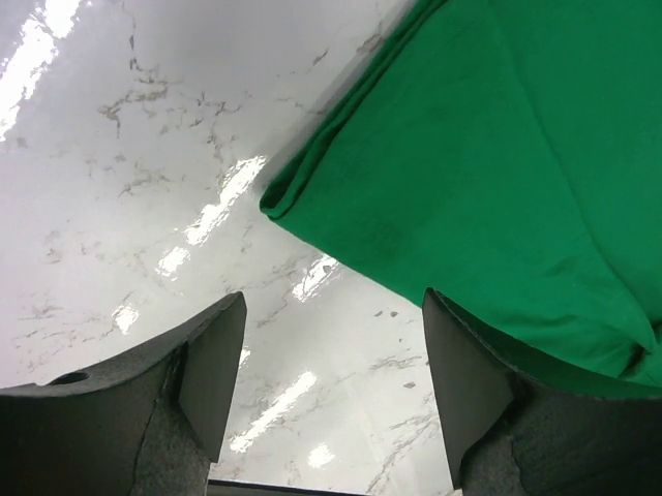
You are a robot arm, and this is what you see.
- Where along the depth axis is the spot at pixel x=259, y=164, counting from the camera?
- 16.9 cm.
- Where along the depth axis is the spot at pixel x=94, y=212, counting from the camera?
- 15.7 cm.
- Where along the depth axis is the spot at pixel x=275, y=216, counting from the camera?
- 18.0 cm.
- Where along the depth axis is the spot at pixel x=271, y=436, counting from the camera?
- 28.5 cm.
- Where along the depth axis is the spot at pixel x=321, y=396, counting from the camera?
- 27.8 cm.
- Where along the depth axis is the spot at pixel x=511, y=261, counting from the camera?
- 26.5 cm.
